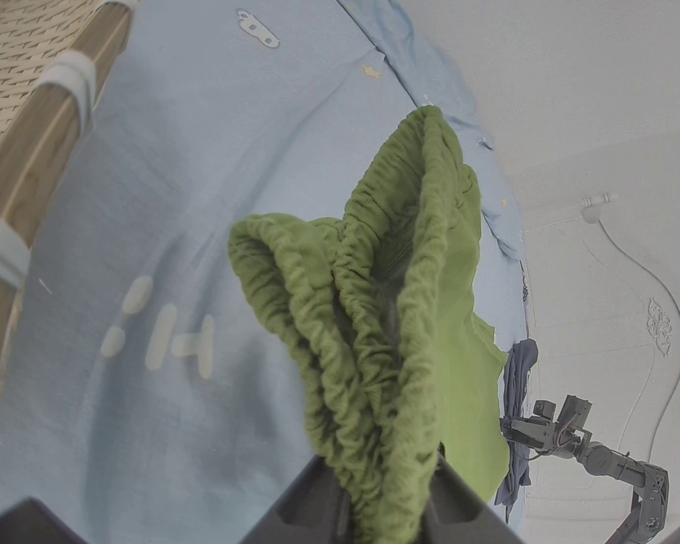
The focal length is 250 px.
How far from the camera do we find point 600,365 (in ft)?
1.863

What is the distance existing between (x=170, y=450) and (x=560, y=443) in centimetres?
56.3

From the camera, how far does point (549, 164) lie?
124.9cm

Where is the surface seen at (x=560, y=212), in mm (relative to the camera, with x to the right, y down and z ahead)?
(1106, -341, 979)

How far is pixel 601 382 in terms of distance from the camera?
537 mm

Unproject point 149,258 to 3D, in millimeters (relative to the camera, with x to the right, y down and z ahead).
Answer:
(-82, -7, 96)

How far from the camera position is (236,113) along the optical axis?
14.4 centimetres

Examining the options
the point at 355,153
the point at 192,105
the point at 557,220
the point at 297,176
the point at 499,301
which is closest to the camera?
the point at 192,105

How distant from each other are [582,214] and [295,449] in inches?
58.33

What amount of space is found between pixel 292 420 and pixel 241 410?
31mm

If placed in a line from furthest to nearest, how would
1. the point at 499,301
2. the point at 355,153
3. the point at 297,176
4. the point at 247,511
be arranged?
the point at 499,301 > the point at 355,153 > the point at 297,176 > the point at 247,511

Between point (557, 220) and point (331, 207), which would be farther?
point (557, 220)

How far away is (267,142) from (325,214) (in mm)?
63

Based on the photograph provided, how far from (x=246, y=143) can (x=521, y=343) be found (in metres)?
0.778

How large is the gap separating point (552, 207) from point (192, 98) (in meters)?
1.588

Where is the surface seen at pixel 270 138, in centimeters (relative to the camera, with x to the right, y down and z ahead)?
(-4.8, -8.9, 16.0)

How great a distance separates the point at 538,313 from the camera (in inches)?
33.50

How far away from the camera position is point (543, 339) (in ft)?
2.574

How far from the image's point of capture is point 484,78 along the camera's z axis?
3.453ft

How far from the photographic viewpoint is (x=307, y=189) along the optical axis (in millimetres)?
175

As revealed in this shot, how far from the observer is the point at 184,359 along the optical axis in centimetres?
9.7

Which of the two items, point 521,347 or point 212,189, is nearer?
point 212,189

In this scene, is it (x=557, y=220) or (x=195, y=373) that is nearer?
(x=195, y=373)
